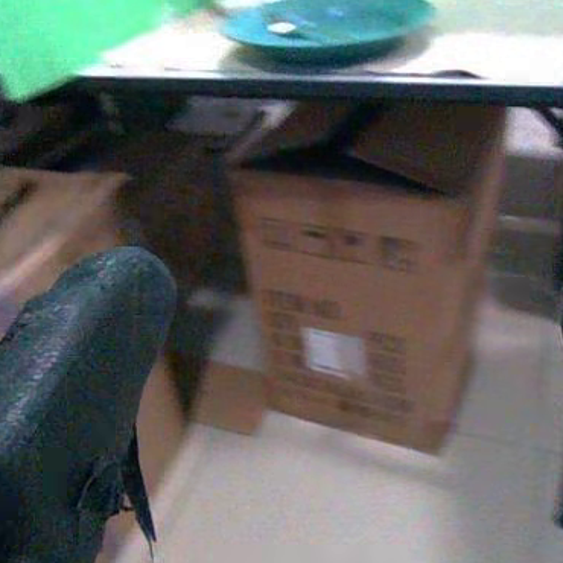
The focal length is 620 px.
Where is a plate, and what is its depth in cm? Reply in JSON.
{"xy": [343, 26], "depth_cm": 71.5}
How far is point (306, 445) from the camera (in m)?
1.01
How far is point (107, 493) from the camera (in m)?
0.08
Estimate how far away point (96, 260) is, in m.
0.09
